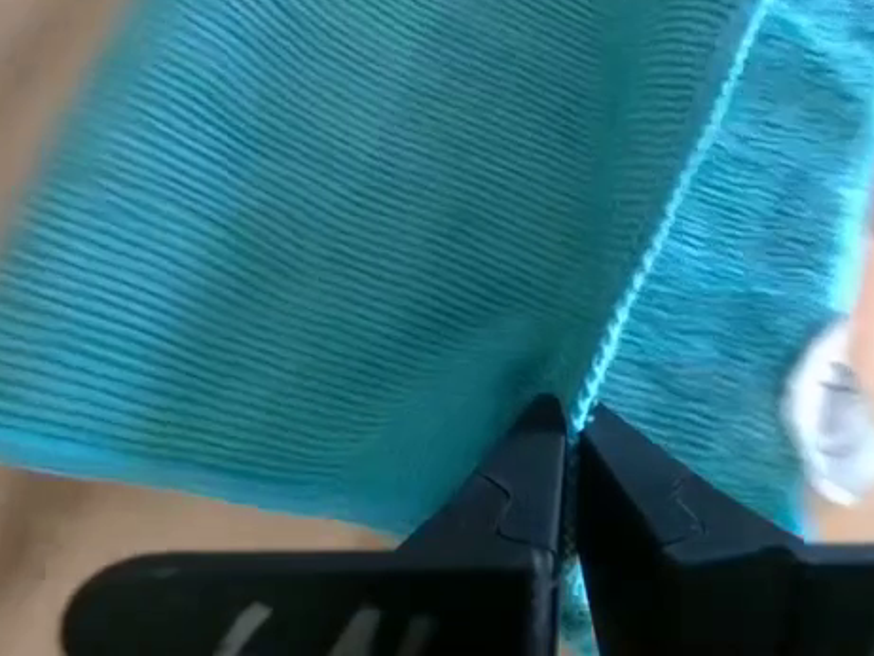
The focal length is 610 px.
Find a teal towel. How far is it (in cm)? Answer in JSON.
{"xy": [421, 194], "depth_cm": 12.0}
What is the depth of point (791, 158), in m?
0.136
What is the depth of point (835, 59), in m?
0.141
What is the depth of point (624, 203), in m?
0.124
